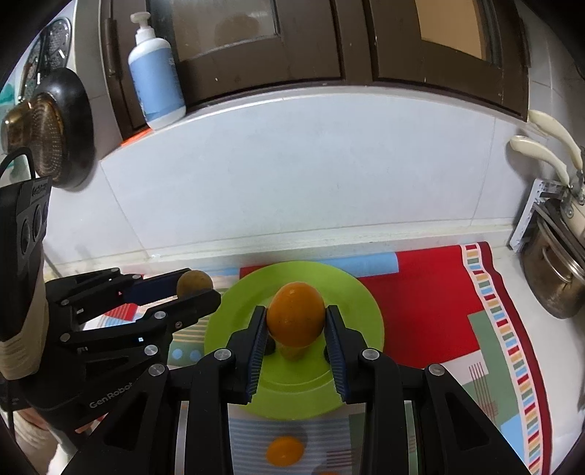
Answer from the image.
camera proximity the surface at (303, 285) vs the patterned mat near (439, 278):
surface at (303, 285)
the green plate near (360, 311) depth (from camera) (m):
0.264
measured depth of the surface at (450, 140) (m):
0.217
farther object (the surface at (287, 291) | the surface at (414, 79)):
surface at (414, 79)
